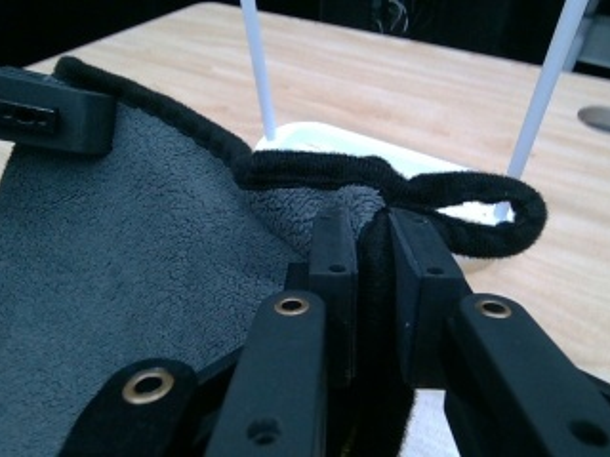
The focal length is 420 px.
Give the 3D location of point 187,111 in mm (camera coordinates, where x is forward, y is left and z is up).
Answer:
(158, 43, 44)

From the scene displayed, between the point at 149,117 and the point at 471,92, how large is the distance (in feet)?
1.060

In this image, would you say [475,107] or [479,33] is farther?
[479,33]

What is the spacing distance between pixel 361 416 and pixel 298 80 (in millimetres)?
379

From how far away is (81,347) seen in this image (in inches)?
5.69

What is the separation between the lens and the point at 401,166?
271 millimetres

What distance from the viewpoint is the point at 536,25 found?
163.6 centimetres

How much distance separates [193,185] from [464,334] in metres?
0.103

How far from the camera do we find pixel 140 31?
0.539 meters

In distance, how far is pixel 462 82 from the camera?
398 millimetres

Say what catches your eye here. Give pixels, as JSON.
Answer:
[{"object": "tall hoop", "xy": [540, 94]}]

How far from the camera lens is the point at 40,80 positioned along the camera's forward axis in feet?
0.517

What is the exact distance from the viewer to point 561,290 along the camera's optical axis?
0.213 m

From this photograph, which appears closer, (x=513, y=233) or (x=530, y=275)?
(x=513, y=233)

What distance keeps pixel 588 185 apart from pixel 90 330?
307 millimetres

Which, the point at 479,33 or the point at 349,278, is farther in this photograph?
the point at 479,33

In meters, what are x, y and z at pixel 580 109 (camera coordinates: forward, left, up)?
(0.351, -0.246, 0.107)

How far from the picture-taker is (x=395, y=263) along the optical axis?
0.090 metres
